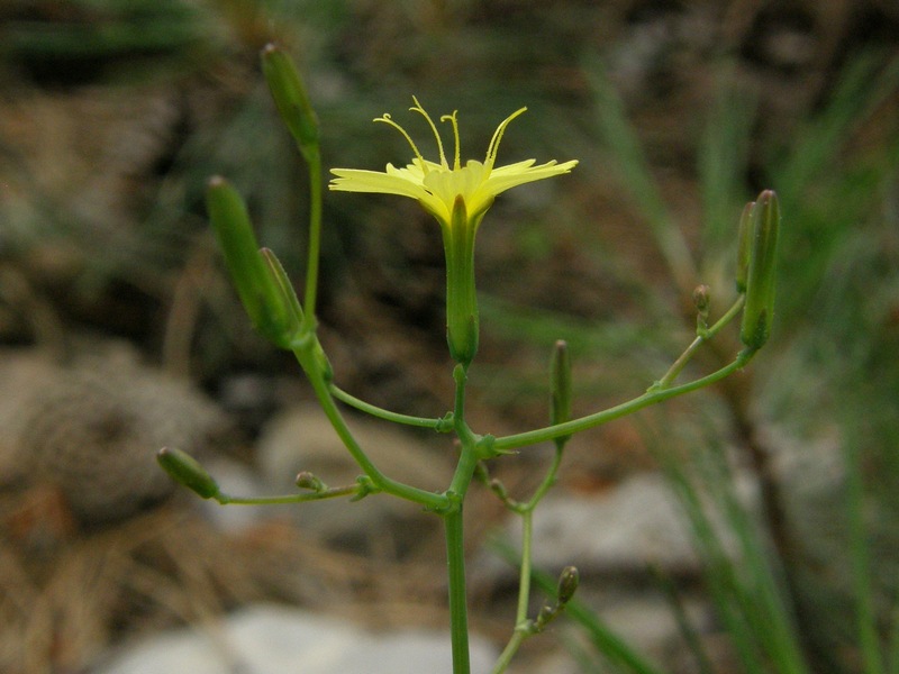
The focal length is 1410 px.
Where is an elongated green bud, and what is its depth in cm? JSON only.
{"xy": [253, 266], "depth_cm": 10.3}
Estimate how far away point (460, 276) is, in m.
0.114
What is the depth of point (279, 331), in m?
0.104
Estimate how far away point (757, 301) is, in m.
0.112
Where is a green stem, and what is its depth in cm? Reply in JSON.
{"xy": [617, 410], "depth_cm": 10.5}
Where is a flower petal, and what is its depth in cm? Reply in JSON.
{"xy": [377, 182], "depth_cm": 10.6}
